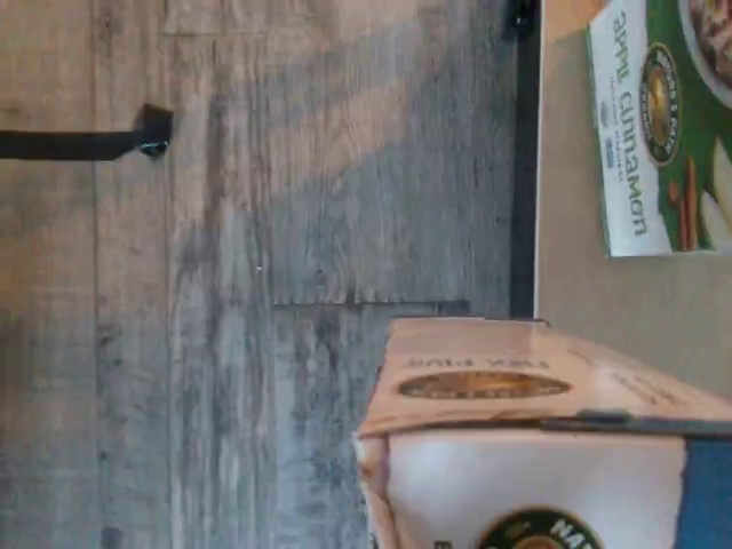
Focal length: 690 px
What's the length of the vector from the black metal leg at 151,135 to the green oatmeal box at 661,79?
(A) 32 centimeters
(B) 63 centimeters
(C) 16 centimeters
(A)
